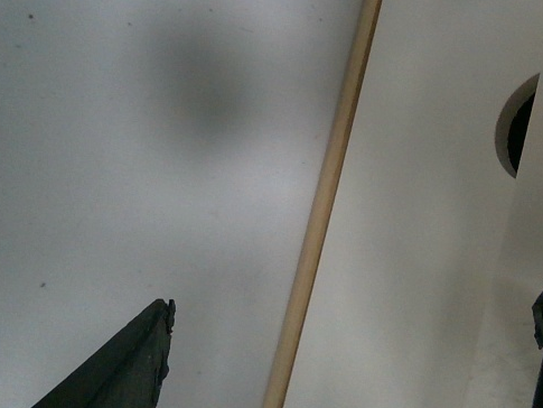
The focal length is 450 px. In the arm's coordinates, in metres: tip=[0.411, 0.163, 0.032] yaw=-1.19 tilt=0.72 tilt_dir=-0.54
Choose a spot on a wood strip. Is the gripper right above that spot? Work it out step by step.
Wood strip: pixel (327, 184)
Where the gripper would land: (334, 301)
Gap right in the image: about 0.082 m
Gap up in the image: about 0.017 m
Image right, in the arm's axes = (cos(yaw), sin(yaw)) = (cos(-1.19), sin(-1.19)) = (0.372, -0.928)
Image up, in the arm's axes = (-sin(yaw), cos(yaw)) = (0.928, 0.372)
Move = gap right * image right + gap up * image up = 0.082 * (0.372, -0.928) + 0.017 * (0.928, 0.372) = (0.046, -0.070) m
Target = tip + move = (0.411, 0.163) + (0.046, -0.070) = (0.457, 0.093) m
Distance to move = sqrt(0.046^2 + (-0.070)^2) = 0.084 m
Lined up (within 0.02 m)? 0.084 >= 0.02, so no
